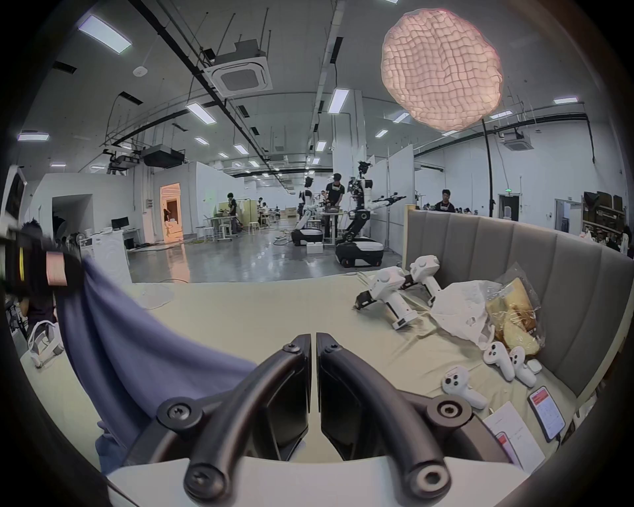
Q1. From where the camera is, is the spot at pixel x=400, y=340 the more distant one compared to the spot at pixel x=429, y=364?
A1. yes

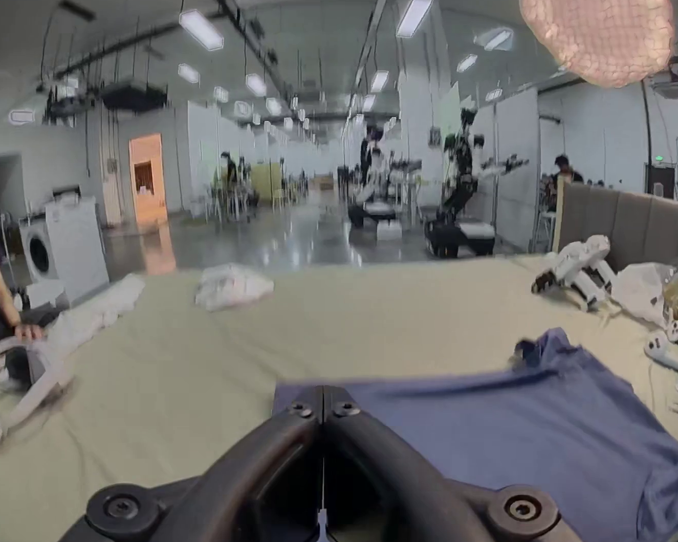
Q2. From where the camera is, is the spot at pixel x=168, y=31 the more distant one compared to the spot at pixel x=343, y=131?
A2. no

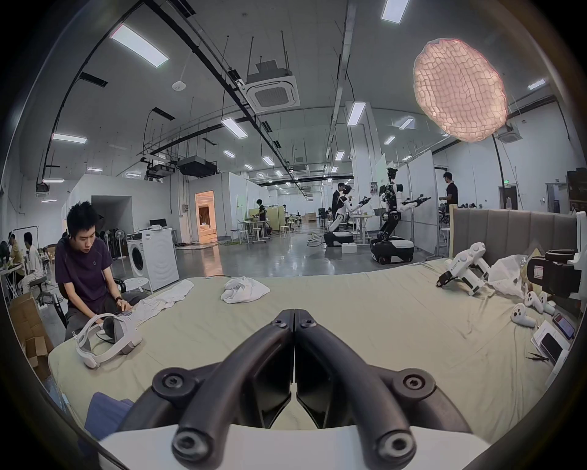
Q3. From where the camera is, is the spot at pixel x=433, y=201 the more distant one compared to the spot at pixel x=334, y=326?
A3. yes

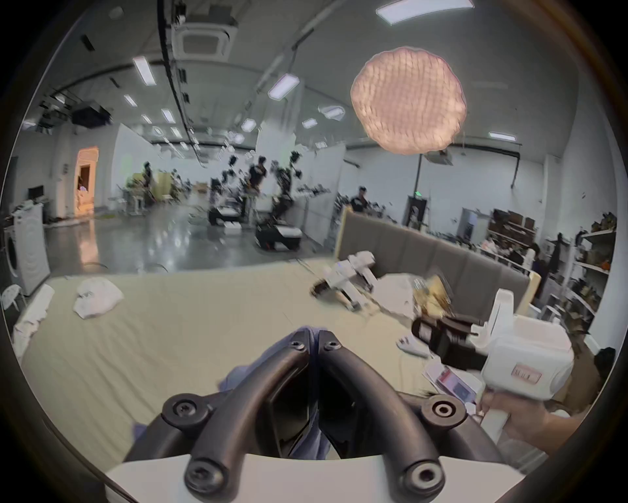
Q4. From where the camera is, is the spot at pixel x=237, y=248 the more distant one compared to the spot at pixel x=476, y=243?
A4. no

